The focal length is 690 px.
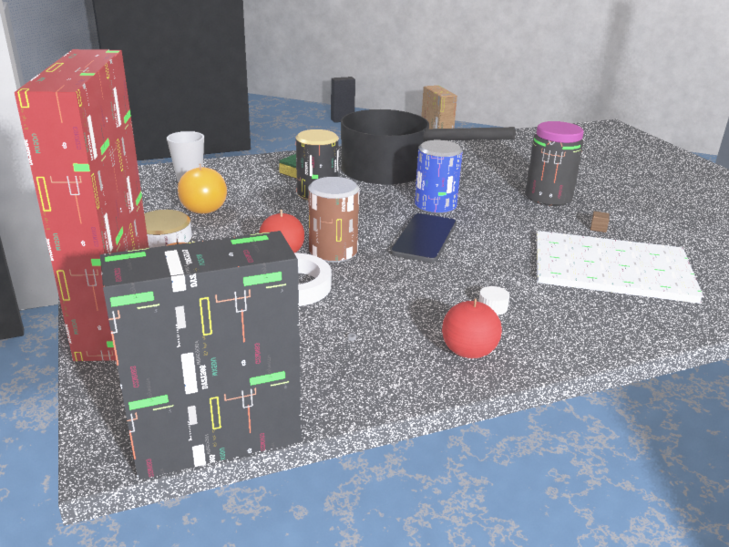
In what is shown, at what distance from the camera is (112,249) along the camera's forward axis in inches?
30.30

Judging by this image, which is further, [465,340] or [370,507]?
[370,507]

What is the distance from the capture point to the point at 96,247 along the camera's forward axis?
28.90 inches

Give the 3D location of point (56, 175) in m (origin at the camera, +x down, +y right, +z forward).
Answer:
(-0.098, -0.309, 0.692)

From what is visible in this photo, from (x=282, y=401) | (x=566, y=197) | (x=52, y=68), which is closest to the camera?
(x=282, y=401)

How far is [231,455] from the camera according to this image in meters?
0.676

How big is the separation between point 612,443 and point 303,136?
1299mm

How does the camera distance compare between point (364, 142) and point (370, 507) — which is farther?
point (370, 507)

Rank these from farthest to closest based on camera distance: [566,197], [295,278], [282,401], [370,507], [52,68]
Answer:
[370,507] > [566,197] > [52,68] > [282,401] > [295,278]

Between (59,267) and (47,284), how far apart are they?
1843 mm

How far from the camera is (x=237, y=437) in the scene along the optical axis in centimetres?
66.7

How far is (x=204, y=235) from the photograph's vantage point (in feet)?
3.593

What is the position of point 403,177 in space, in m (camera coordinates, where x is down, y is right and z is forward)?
(-0.181, 0.073, 1.304)

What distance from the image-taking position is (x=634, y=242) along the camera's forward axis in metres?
1.094

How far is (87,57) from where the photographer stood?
0.775 meters

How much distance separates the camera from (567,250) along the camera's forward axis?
1065 mm

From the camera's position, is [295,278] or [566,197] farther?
[566,197]

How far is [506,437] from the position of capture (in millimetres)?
1940

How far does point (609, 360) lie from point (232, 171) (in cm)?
80.1

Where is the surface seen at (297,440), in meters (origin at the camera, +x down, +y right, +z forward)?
(0.169, -0.068, 0.697)

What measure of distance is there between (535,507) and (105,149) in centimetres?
140.3

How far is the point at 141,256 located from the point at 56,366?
1773mm

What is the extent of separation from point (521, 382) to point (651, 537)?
1.117 metres
